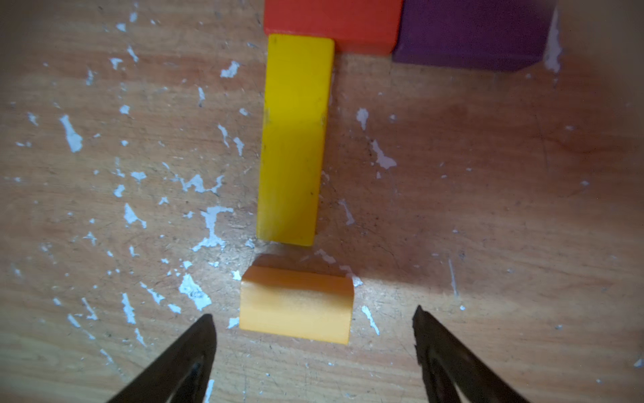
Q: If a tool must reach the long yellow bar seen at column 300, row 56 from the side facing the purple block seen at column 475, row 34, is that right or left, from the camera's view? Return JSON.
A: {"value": "right"}
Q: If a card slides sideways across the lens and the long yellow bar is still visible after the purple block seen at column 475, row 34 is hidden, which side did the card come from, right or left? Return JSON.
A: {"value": "right"}
